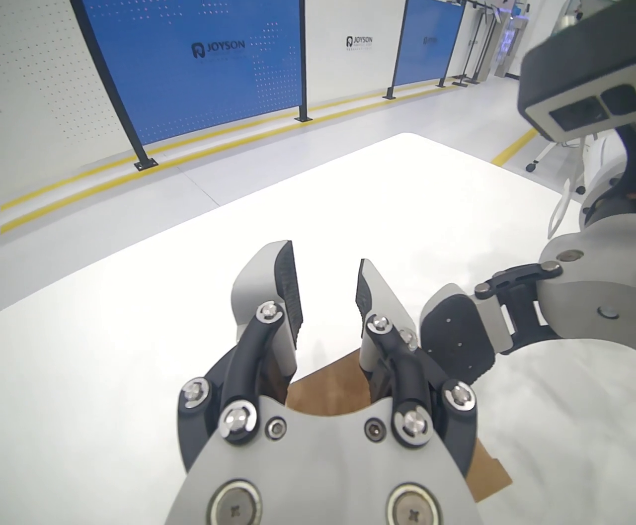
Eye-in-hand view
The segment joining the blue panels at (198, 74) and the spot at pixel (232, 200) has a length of 101 centimetres.
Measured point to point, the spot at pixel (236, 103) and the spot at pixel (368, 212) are 212 centimetres apart.
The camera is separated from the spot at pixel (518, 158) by 209 centimetres.
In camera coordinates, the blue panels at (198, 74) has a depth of 162 centimetres.
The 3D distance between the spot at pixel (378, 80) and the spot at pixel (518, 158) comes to 179 centimetres.
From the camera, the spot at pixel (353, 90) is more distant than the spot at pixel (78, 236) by 137 centimetres.
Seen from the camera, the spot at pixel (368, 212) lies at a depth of 39 centimetres.
